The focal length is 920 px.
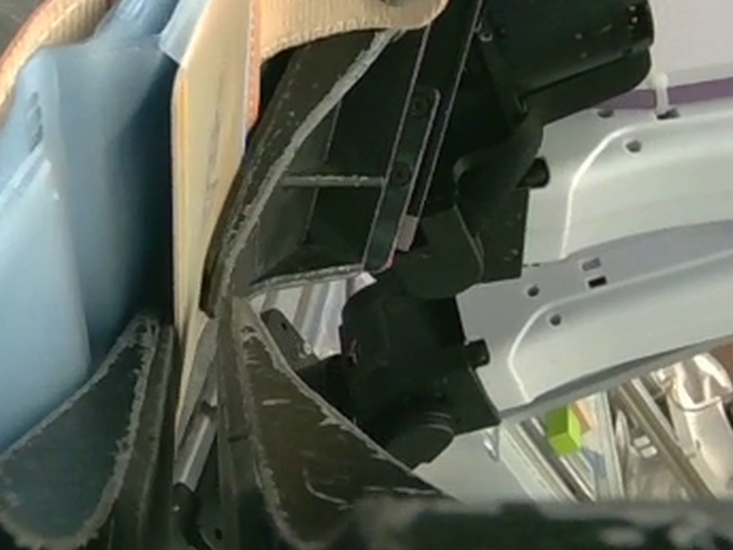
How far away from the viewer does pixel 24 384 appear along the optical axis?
10.6cm

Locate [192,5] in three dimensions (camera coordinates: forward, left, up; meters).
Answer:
(0.121, 0.024, 0.037)

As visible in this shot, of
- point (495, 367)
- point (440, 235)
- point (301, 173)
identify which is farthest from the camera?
point (495, 367)

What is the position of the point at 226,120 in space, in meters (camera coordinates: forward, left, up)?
(0.154, 0.024, 0.026)

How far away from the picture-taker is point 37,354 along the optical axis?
107 mm

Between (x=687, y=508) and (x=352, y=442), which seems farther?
(x=352, y=442)

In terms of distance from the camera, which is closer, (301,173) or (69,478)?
(69,478)

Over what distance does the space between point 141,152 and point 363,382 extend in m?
0.367

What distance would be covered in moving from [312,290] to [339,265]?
46.2cm

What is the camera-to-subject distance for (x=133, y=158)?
0.389 ft

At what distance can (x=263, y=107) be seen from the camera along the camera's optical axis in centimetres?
19.6

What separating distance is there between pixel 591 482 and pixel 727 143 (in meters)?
0.758

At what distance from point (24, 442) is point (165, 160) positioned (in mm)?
51

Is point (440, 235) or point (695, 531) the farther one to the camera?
point (440, 235)

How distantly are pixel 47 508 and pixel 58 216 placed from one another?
0.149ft

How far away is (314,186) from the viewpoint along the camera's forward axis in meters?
0.227

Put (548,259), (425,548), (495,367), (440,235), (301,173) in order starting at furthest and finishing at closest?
(495,367) → (548,259) → (440,235) → (301,173) → (425,548)

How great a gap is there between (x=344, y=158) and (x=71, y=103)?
5.13 inches

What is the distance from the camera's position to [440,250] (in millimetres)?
355

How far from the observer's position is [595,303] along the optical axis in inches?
17.90

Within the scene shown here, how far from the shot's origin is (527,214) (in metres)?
0.366

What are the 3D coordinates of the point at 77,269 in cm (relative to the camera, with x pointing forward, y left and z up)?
(11.5, 3.7, 0.1)

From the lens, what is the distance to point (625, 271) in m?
0.453
